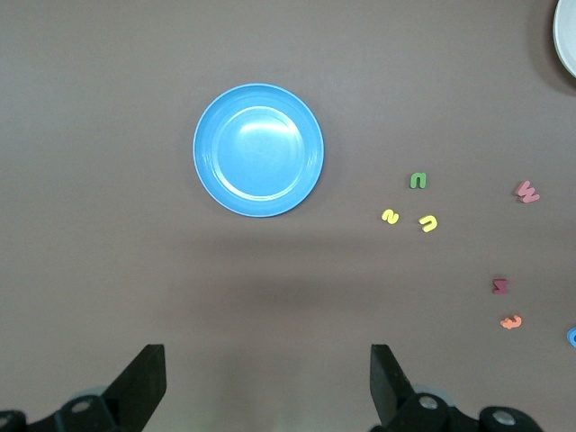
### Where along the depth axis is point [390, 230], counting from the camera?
Approximately 56 cm

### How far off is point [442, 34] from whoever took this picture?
Approximately 51 cm

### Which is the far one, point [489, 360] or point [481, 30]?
Point [489, 360]

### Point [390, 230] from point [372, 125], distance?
Approximately 17 cm

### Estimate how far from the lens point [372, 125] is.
Approximately 53 cm

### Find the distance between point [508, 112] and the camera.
Approximately 52 cm

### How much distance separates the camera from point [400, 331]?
Approximately 59 cm

